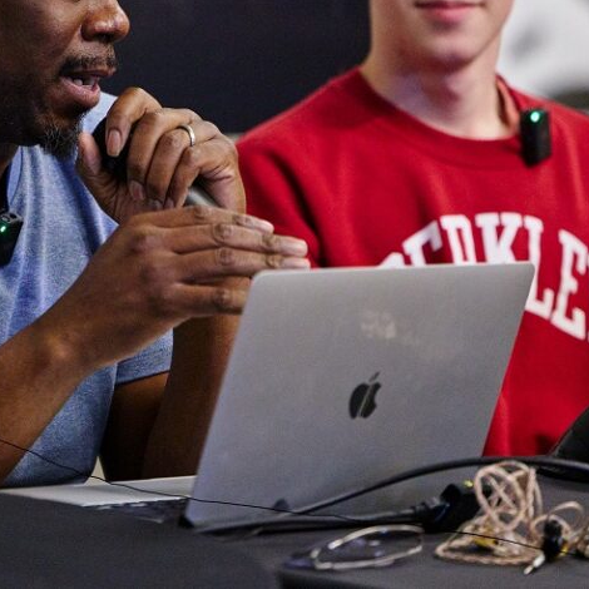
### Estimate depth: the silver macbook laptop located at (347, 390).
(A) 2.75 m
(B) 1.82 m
B

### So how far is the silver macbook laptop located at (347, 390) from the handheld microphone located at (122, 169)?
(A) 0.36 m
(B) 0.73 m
A

